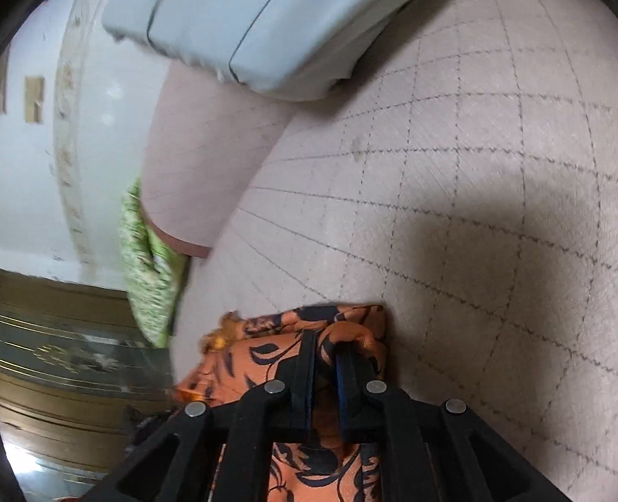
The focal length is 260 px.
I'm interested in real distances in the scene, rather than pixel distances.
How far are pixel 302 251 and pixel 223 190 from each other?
0.252 meters

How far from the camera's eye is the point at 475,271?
0.105 m

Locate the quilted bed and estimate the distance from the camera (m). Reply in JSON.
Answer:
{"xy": [484, 182], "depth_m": 0.105}

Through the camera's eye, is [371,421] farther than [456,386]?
No

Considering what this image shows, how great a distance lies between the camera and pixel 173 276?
1.884ft

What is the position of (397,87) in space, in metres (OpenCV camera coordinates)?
(0.067, -0.129, 0.163)

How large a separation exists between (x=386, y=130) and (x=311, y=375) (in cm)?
16.7

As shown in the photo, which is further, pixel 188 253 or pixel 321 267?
pixel 188 253

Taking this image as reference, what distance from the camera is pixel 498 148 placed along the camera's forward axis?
9.8 cm

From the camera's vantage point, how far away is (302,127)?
0.296 meters

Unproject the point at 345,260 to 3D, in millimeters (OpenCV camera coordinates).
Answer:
(26, 7, 186)

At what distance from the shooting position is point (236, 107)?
297mm

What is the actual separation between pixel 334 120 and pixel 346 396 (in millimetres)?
239

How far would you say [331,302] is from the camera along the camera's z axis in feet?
0.621

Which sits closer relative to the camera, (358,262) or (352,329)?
(352,329)

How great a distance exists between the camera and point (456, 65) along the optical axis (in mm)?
119

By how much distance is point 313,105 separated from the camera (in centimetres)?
28.5

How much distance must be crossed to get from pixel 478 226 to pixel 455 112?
0.243 feet
